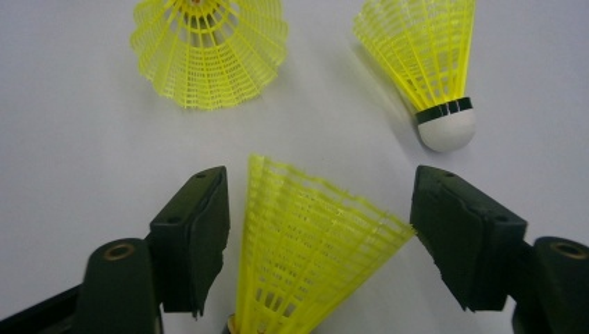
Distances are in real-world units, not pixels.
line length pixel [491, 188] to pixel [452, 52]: 3.0 in.
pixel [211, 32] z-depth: 6.4 in.
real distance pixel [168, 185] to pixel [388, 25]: 5.0 in.
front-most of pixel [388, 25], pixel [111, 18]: Pixel [388, 25].
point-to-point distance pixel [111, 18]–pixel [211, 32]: 2.2 in.
